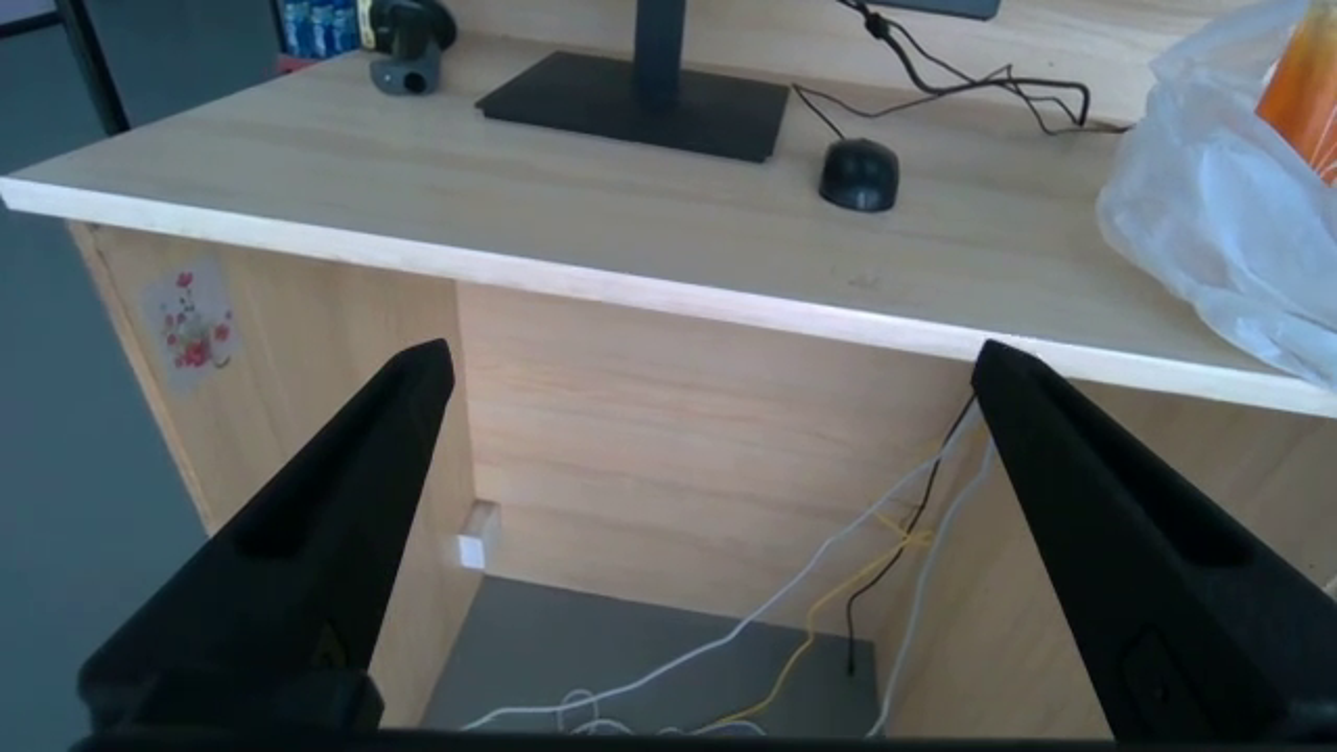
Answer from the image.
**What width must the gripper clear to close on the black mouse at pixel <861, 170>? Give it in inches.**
1.9 inches

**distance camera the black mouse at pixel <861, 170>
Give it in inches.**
17.0 inches

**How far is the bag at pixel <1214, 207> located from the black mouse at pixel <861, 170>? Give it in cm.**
18.5 centimetres

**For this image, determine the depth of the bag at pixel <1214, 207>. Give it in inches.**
13.2 inches

